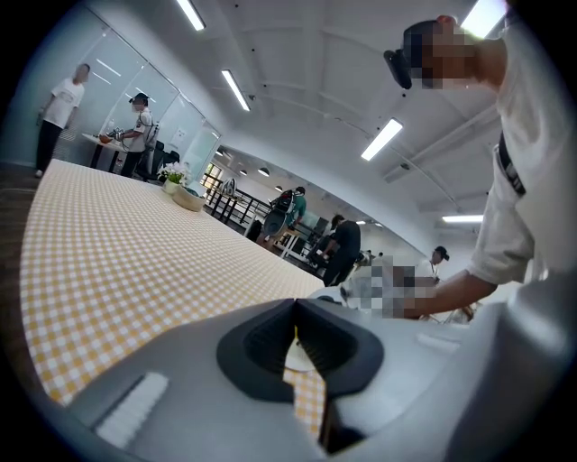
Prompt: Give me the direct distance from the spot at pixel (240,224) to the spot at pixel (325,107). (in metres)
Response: Close to 3.841 metres.

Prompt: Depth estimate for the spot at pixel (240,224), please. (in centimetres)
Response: Estimated at 394.0 centimetres.

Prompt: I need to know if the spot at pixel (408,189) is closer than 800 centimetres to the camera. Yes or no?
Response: yes

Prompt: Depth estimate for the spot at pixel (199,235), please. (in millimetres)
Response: About 456 millimetres.

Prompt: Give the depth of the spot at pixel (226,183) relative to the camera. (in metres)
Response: It's roughly 2.815 metres from the lens.

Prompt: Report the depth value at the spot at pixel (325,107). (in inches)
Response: Depth: 99.3 inches.

